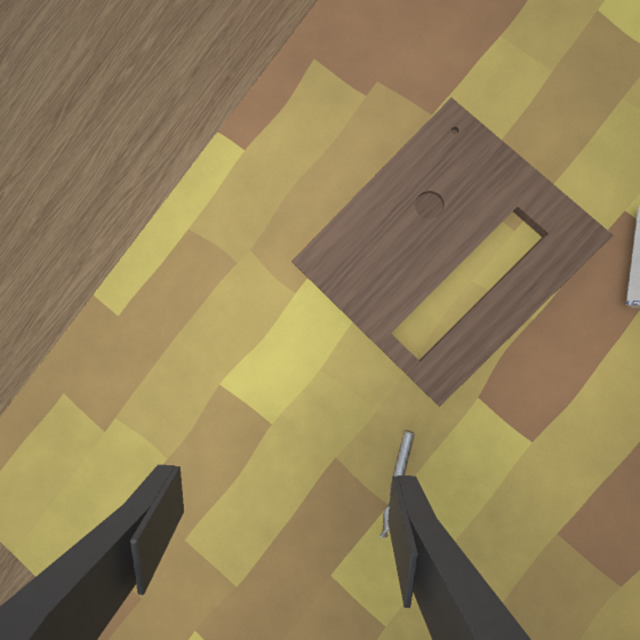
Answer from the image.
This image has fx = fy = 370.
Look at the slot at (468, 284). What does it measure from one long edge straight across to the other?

About 0.024 m

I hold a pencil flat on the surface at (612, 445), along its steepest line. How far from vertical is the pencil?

About 90°

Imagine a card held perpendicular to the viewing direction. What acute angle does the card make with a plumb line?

About 83°

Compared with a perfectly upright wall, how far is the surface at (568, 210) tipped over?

About 90°

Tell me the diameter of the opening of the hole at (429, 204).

About 0.017 m

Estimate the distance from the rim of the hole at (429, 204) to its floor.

About 0.004 m

